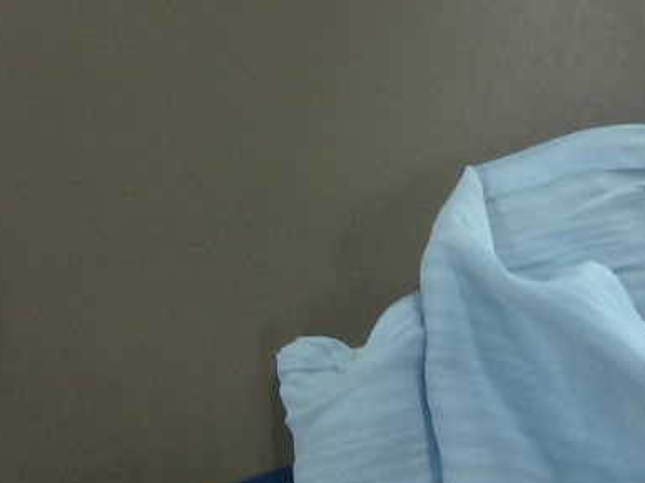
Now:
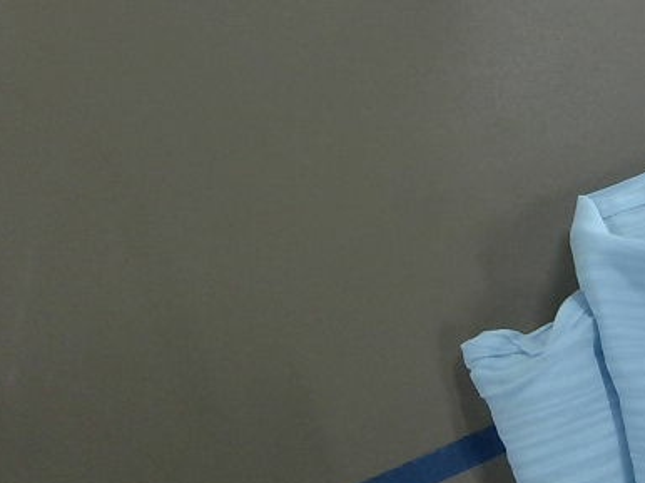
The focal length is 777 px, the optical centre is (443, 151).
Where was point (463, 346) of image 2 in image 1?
[278, 355]
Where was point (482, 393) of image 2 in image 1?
[287, 417]
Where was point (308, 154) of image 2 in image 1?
[140, 105]
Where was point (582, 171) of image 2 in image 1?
[478, 148]
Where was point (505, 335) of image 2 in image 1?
[322, 344]
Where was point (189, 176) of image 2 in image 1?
out of view
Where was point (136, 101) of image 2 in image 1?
out of view
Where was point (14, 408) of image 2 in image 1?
out of view
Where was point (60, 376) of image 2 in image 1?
out of view
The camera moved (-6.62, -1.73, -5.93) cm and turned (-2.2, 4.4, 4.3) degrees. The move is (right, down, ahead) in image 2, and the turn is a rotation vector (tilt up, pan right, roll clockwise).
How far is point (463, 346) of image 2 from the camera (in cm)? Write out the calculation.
Match in image 1: (278, 355)
Lens distortion: small
Without the rotation = (278, 355) rotated by (2.2, -4.4, -4.3) degrees = (231, 341)
Disparity in x = 231 − 463 = -232 px
Pixels from centre = 231 − 443 = -212 px
Depth = (focal length × move right − pixels from centre × move ahead) / disparity = (777 × (-6.62) − (-212) × (-5.93)) / (-232) = (-5143.74 − 1257.16) / (-232) = -6400.9 / (-232) = 27.6 cm
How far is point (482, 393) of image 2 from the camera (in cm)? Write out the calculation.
Match in image 1: (287, 417)
Lens distortion: small
Without the rotation = (287, 417) rotated by (2.2, -4.4, -4.3) degrees = (246, 402)
Disparity in x = 246 − 482 = -236 px
Pixels from centre = 246 − 443 = -197 px
Depth = (focal length × move right − pixels from centre × move ahead) / disparity = (777 × (-6.62) − (-197) × (-5.93)) / (-236) = (-5143.74 − 1168.21) / (-236) = -6311.95 / (-236) = 26.7 cm
